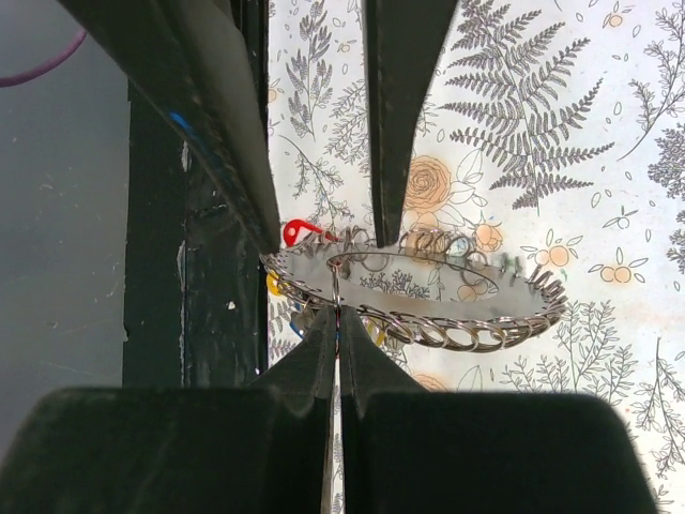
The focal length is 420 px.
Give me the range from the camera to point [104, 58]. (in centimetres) The camera is 37.4 cm from point [104, 58].
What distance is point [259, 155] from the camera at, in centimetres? Roughly 11.1 cm.
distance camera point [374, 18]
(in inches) Around 2.9 in.
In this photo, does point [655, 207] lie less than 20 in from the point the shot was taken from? yes
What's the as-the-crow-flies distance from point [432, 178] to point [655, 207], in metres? They're about 0.134 m apart.
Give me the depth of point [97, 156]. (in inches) It's 14.3 in away.
